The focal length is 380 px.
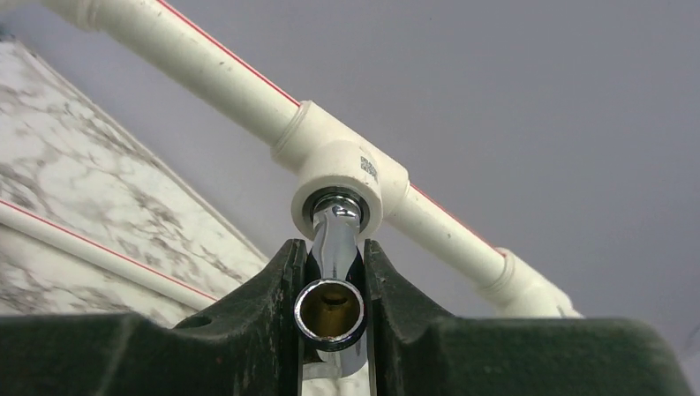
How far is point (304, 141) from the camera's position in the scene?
0.552 feet

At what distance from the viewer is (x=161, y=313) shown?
487 millimetres

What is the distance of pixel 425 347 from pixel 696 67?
1.902ft

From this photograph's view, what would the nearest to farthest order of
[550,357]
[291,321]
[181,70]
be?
[550,357], [291,321], [181,70]

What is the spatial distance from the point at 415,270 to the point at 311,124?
498 millimetres

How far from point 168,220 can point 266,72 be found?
277mm

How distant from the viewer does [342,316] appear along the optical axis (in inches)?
4.37

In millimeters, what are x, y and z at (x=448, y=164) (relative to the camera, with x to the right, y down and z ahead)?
(143, -49, 554)

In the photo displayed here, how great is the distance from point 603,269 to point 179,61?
0.61 m

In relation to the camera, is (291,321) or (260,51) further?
(260,51)

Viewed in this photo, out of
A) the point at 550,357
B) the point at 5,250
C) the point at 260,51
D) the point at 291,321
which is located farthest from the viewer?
the point at 260,51

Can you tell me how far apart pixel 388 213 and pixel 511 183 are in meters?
0.41

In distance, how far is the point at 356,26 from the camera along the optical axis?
1.703 ft

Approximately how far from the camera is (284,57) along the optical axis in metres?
0.56

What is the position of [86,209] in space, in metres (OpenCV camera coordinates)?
(-0.360, 0.016, 0.517)

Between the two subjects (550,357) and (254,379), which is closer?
(550,357)

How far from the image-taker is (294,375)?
106 mm

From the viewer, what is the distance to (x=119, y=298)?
0.46m

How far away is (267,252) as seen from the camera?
0.71 meters

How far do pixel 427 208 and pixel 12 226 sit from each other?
488 millimetres

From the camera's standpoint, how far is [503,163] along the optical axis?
533 millimetres

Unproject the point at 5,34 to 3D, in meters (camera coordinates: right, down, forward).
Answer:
(-0.607, -0.288, 0.670)

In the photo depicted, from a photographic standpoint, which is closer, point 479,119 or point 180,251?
point 479,119
